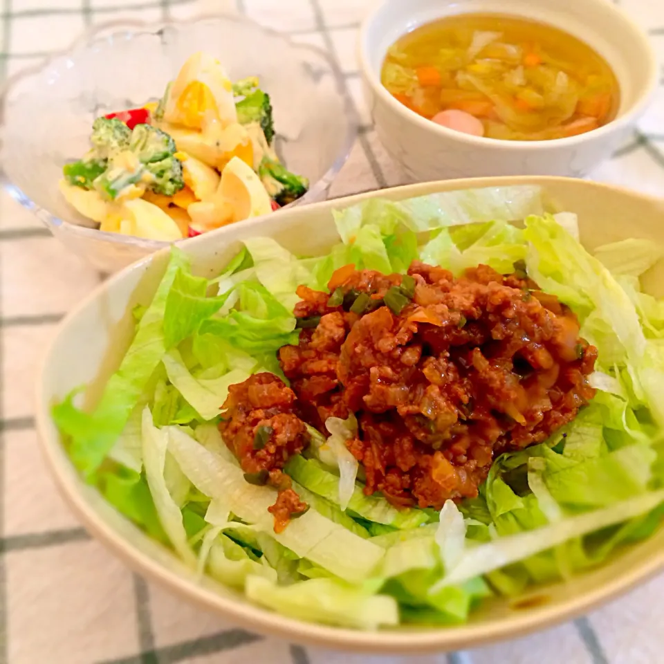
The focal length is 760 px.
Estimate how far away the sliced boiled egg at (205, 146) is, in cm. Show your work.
Endpoints: (160, 124), (253, 166)
Real span ≈ 4.0 cm
Apparent span = √((253 − 160)² + (166 − 124)²) = 102 px
Depth = focal length × real span ÷ apparent span = 760 × 4.0 ÷ 102 = 29.8 cm
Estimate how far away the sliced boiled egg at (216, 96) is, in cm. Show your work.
Endpoints: (200, 52), (200, 130)
Real span ≈ 3.1 cm
Apparent span = 130 − 52 = 78 px
Depth = focal length × real span ÷ apparent span = 760 × 3.1 ÷ 78 = 30.2 cm
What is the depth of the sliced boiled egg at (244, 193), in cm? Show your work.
Endpoints: (233, 156), (265, 214)
Real span ≈ 2.4 cm
Apparent span = √((265 − 233)² + (214 − 156)²) = 66 px
Depth = focal length × real span ÷ apparent span = 760 × 2.4 ÷ 66 = 27.6 cm
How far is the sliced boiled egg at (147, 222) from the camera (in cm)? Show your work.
Endpoints: (120, 221), (182, 236)
Real span ≈ 2.3 cm
Apparent span = √((182 − 120)² + (236 − 221)²) = 64 px
Depth = focal length × real span ÷ apparent span = 760 × 2.3 ÷ 64 = 27.3 cm
